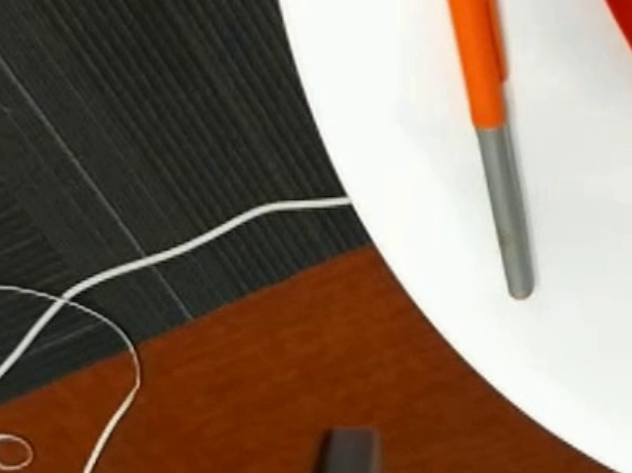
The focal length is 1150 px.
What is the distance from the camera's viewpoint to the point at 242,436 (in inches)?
55.17

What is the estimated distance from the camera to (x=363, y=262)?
126.0 cm

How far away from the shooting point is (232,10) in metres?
1.14

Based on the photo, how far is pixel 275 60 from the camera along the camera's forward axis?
1162mm

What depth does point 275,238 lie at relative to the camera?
4.124 feet

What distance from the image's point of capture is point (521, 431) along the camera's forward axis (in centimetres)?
135.8

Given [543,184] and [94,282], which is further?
[94,282]

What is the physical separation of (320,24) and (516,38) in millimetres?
71

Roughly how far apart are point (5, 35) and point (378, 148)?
0.81 m

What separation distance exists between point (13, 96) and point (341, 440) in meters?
1.11

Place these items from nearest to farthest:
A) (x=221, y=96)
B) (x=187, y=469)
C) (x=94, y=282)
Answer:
(x=221, y=96), (x=94, y=282), (x=187, y=469)

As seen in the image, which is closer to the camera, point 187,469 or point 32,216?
point 32,216

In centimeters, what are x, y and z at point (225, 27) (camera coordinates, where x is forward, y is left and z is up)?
(115.1, 8.3, 19.9)

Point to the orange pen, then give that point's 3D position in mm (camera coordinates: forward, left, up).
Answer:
[494, 122], at (427, -67, 42)

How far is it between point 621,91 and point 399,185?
93 mm

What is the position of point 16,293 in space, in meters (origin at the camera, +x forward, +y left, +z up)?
(1.325, 0.325, -0.066)

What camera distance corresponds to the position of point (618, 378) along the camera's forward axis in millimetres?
489

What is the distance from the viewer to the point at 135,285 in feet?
4.28
